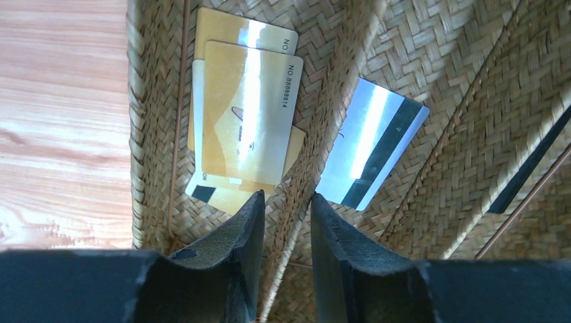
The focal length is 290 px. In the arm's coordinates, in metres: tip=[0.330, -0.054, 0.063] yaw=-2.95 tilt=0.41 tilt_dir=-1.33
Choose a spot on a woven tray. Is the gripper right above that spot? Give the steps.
Woven tray: at (439, 50)
Going straight down, the gripper lands at: (289, 161)
Gap right in the image ≈ 0.080 m
Gap up in the image ≈ 0.069 m
Image right, in the arm's axes = (cos(yaw), sin(yaw)) = (cos(-2.95), sin(-2.95)) = (-0.982, -0.190)
Image up, in the arm's axes = (-sin(yaw), cos(yaw)) = (0.190, -0.982)
Move = gap right * image right + gap up * image up = 0.080 * (-0.982, -0.190) + 0.069 * (0.190, -0.982) = (-0.065, -0.083) m
Target = tip + move = (0.330, -0.054) + (-0.065, -0.083) = (0.265, -0.137) m
Distance to move = sqrt((-0.065)^2 + (-0.083)^2) = 0.105 m
Lined up (within 0.02 m)? 0.105 >= 0.02, so no
